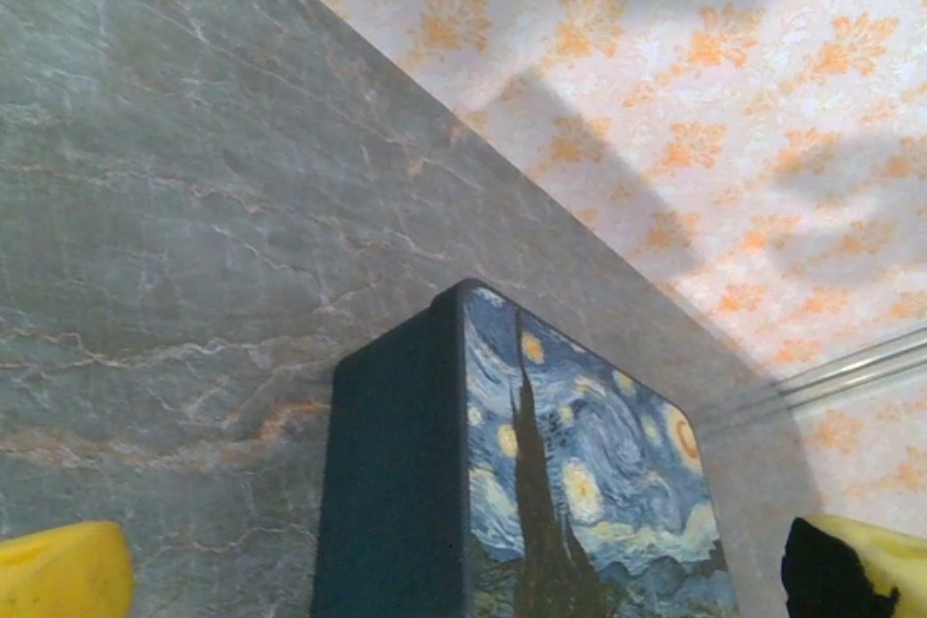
The lateral move that lines the hand up with the tin at x=572, y=542 is 3.9cm to the right.
Only counting the approach direction, the tin at x=572, y=542 is forward of the fingertip plane by 9.2cm.
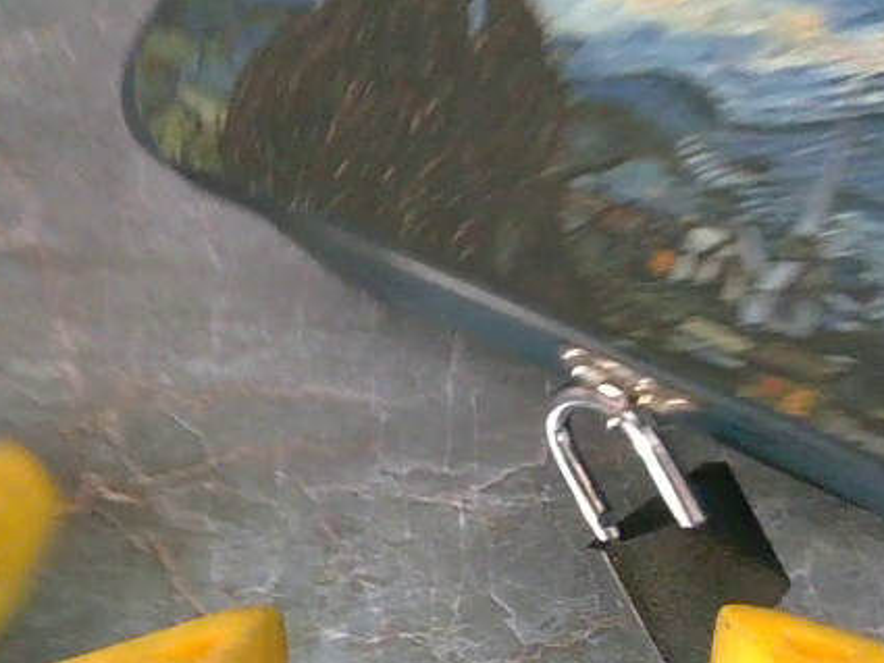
The lateral move that lines the hand up with the small dark padlock at x=693, y=568 is 3.5cm to the right.
Only counting the approach direction, the small dark padlock at x=693, y=568 is forward of the fingertip plane by 4.7cm.
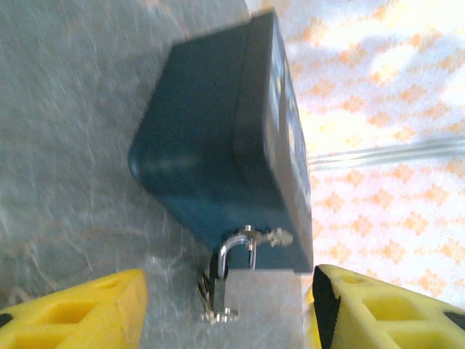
The lateral move that lines the hand up with the padlock at x=217, y=282 is 1.0cm to the left.
Only counting the approach direction, the padlock at x=217, y=282 is forward of the fingertip plane by 7.1cm.
